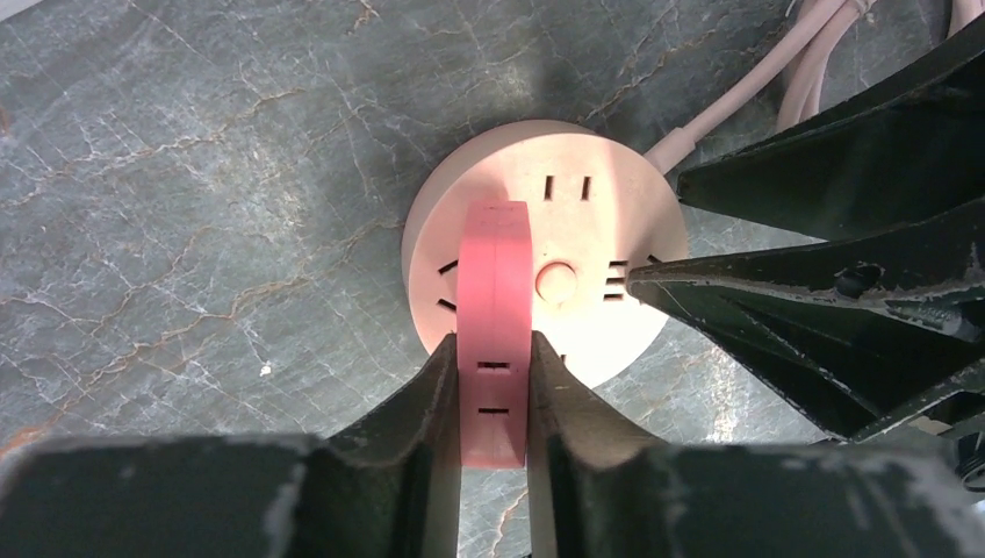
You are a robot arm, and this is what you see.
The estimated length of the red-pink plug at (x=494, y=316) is 7 centimetres.
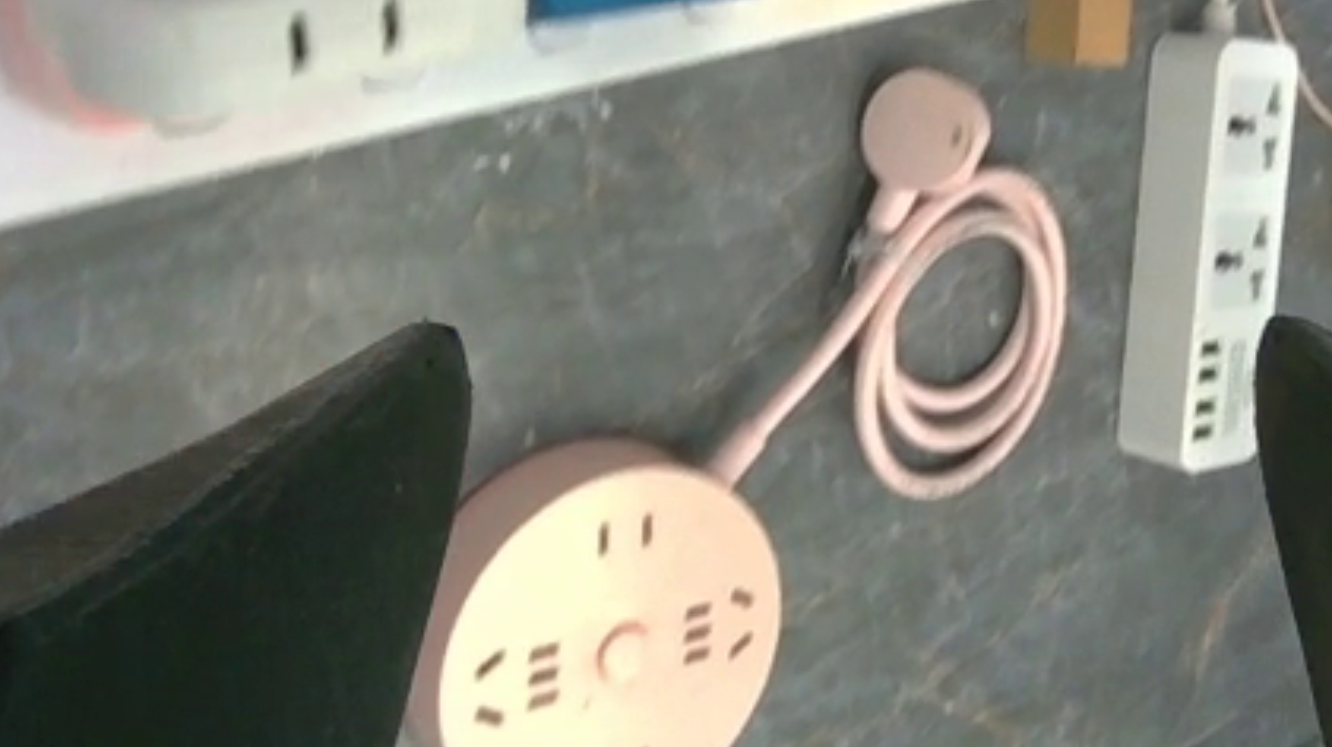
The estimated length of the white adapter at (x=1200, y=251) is 16 centimetres.
